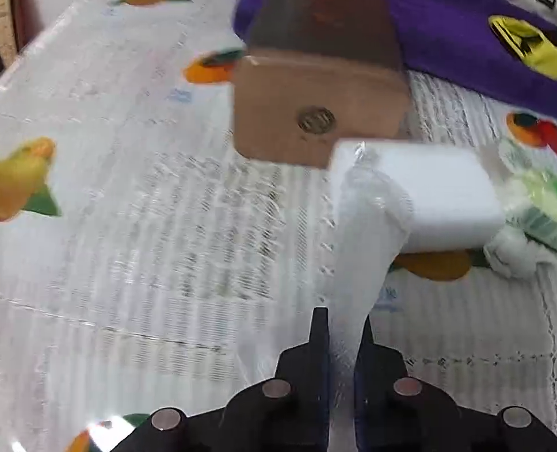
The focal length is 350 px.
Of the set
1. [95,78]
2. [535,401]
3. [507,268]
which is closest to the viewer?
[535,401]

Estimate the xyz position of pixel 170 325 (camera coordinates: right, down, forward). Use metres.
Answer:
(-0.046, 0.041, 0.139)

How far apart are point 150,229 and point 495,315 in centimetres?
17.3

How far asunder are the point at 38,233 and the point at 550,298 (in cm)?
28.0

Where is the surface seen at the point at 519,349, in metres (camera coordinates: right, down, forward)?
(0.116, 0.062, 0.137)

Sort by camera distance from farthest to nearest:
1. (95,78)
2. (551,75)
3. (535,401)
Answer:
(551,75) > (95,78) > (535,401)

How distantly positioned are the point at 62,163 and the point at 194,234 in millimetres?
101

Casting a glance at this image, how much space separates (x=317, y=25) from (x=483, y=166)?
109 millimetres

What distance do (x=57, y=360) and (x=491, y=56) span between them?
0.338 meters

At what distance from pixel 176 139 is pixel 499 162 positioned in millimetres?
175

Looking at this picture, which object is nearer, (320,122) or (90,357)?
(90,357)

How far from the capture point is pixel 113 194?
17.0 cm

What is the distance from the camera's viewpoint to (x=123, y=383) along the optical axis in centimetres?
12.4

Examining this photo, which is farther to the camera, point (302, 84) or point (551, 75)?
point (551, 75)

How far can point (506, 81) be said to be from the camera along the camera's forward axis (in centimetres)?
22.8

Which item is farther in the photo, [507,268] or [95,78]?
[95,78]

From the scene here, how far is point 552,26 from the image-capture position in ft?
0.965

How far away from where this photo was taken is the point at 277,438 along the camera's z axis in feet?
0.215

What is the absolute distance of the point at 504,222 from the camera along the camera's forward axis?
14.8cm

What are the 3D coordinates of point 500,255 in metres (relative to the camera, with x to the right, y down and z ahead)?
(0.112, 0.015, 0.154)

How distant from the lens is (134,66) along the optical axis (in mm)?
228

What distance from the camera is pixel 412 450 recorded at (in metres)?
0.060

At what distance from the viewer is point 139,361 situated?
130mm
